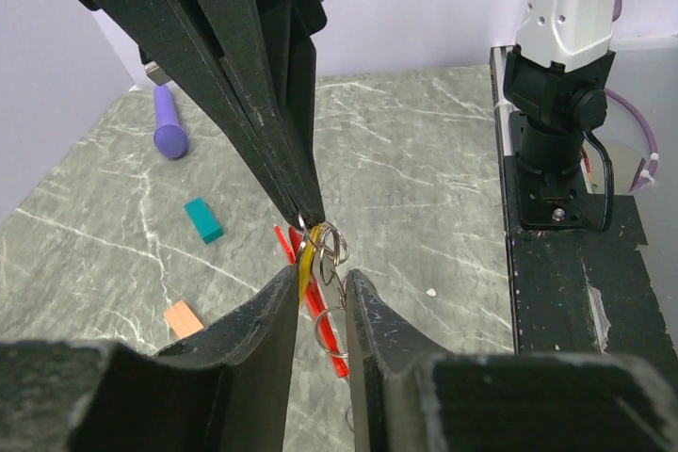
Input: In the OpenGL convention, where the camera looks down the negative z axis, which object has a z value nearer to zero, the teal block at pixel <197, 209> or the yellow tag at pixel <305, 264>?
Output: The yellow tag.
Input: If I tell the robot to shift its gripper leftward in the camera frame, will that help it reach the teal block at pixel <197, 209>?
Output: Yes.
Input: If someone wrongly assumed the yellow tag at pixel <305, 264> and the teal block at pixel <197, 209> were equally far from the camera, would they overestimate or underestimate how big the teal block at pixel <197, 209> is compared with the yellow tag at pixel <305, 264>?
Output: Underestimate.
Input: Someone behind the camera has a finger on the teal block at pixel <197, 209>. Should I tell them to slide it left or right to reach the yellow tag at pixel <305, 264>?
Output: Right.
